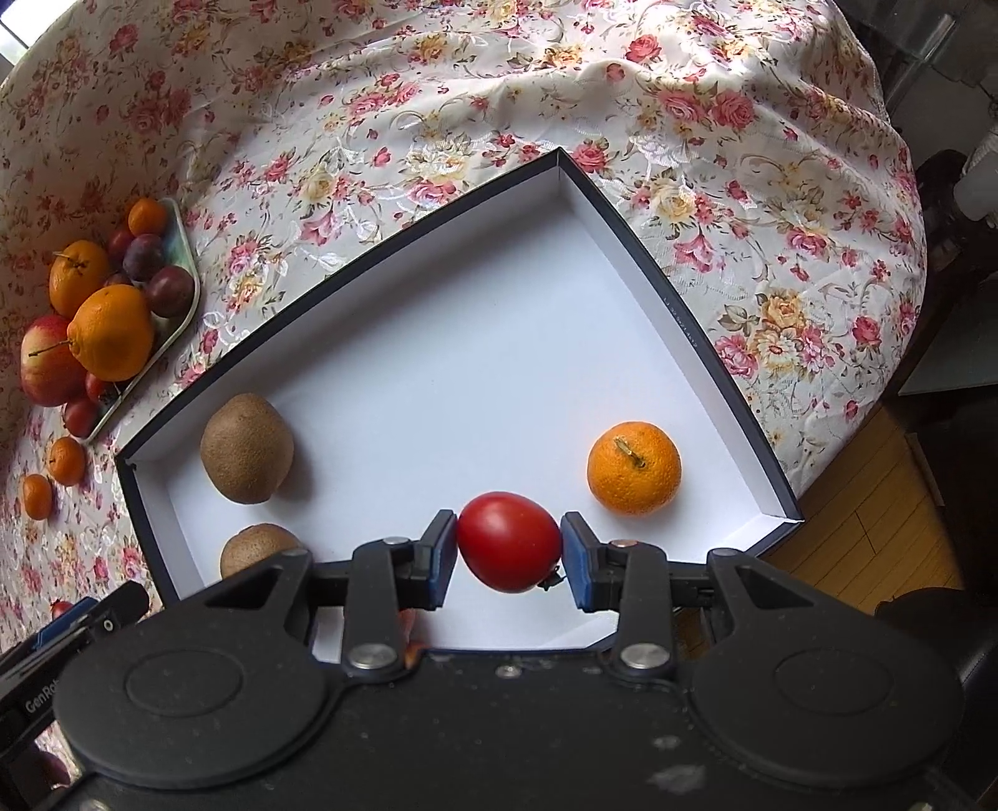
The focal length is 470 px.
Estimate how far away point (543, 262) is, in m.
0.24
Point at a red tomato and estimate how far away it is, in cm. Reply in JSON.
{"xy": [509, 549], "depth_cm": 12.1}
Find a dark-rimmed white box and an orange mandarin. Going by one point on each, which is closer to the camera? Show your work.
Dark-rimmed white box: at (624, 250), depth: about 21.1 cm
Orange mandarin: at (635, 468), depth: about 19.0 cm
Comparison: 19.0 < 21.1
Closer: orange mandarin
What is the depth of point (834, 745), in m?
0.03
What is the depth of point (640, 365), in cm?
22.9
